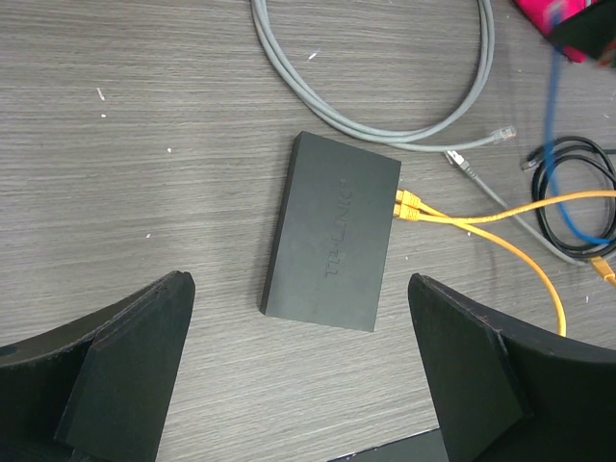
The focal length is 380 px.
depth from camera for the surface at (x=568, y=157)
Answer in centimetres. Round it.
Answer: ~44 centimeters
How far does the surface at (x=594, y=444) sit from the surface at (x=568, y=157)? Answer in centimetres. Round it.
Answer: ~48 centimeters
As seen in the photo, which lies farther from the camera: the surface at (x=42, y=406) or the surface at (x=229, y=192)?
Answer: the surface at (x=229, y=192)
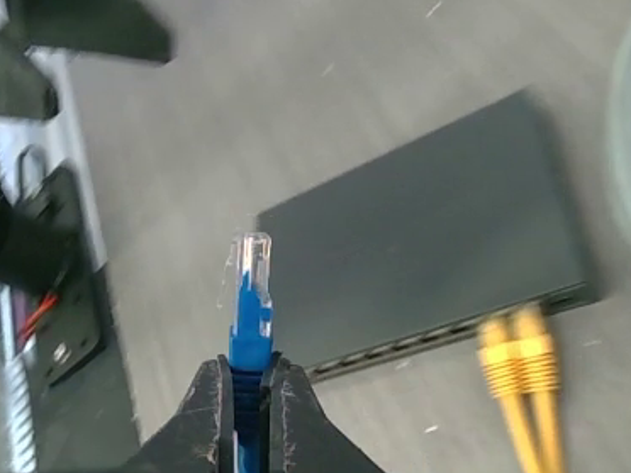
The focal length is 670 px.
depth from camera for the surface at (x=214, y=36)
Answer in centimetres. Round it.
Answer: ~52 centimeters
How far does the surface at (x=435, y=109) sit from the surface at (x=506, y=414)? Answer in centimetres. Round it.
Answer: ~17 centimeters
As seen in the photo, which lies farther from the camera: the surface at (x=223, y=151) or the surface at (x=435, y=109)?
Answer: the surface at (x=223, y=151)
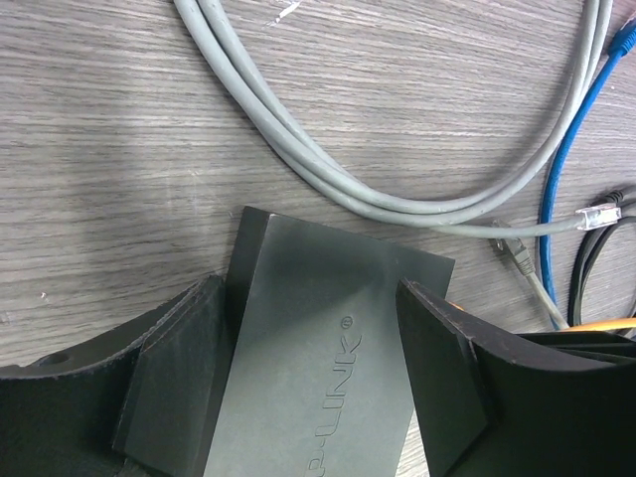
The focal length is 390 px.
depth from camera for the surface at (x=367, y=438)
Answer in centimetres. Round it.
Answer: ~17 centimeters
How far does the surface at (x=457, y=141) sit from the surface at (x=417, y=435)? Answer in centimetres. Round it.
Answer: ~17 centimeters
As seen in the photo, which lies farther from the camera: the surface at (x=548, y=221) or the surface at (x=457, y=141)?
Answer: the surface at (x=548, y=221)
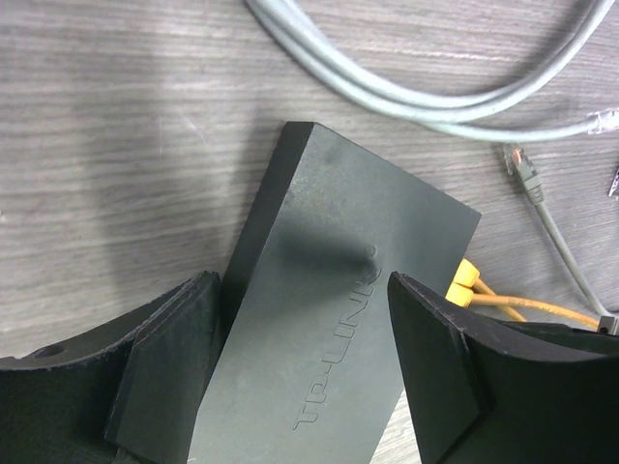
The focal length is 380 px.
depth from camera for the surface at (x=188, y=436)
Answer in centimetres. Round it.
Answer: ~11 centimeters
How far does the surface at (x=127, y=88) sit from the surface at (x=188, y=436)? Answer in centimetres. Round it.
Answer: ~11 centimeters
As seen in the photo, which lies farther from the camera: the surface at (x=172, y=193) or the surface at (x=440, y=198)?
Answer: the surface at (x=440, y=198)
